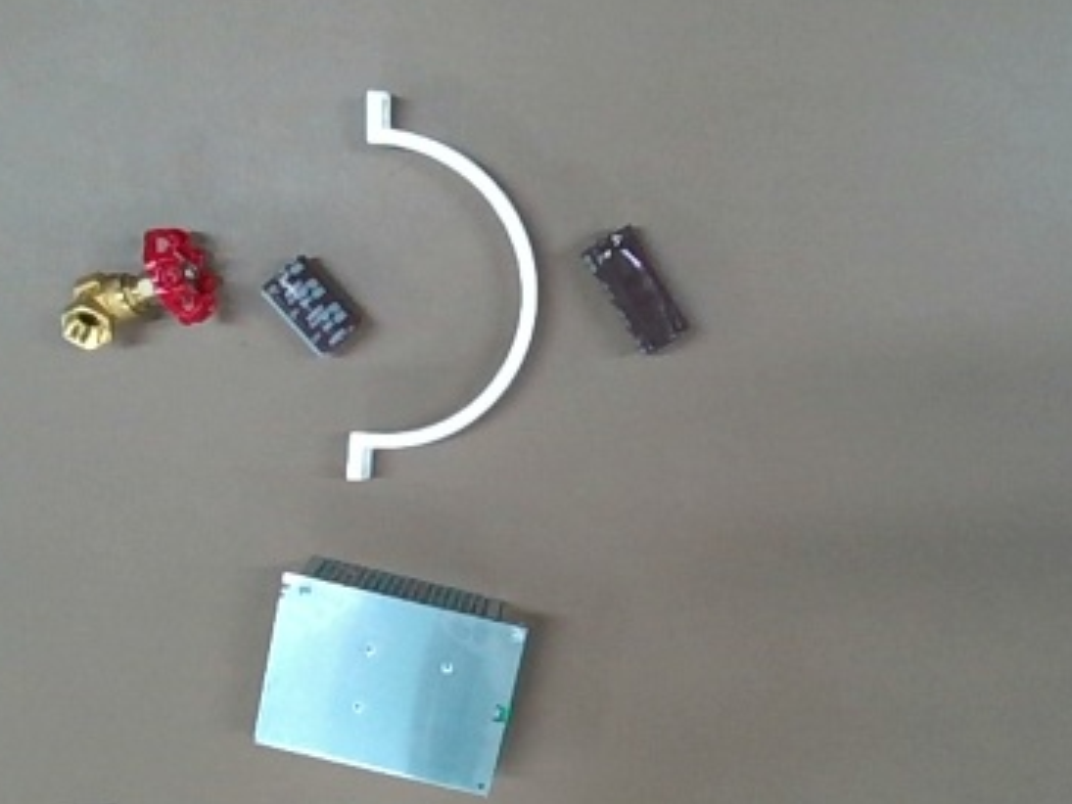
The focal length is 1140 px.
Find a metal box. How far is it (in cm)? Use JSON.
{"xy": [392, 670], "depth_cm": 59.8}
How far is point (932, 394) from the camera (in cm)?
59.7
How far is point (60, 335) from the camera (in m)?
0.612
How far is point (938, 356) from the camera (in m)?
0.594
